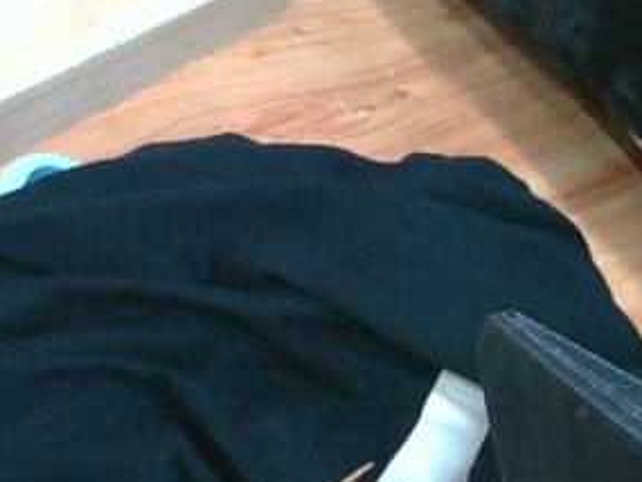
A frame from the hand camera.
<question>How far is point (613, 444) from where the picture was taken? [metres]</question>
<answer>Roughly 0.103 metres from the viewpoint.</answer>
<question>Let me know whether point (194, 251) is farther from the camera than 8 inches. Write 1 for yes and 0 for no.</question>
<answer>1</answer>
